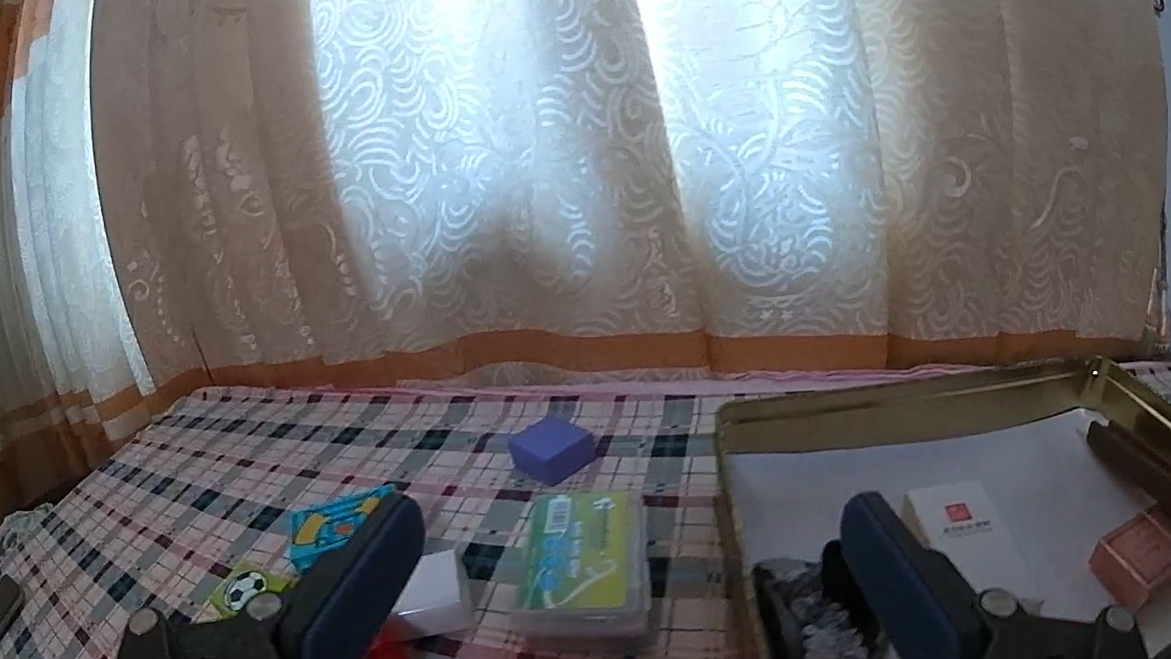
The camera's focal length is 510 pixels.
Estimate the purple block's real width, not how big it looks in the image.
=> I'd put it at 51 mm.
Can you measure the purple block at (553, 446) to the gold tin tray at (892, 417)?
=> Roughly 194 mm in a straight line.
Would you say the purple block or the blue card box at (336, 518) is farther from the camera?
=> The purple block, I'd say.
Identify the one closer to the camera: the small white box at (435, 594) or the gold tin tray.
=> The small white box, I think.
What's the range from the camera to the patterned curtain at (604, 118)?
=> Looks like 299 mm.
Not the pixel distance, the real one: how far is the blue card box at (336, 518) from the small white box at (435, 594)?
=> I'd say 74 mm.
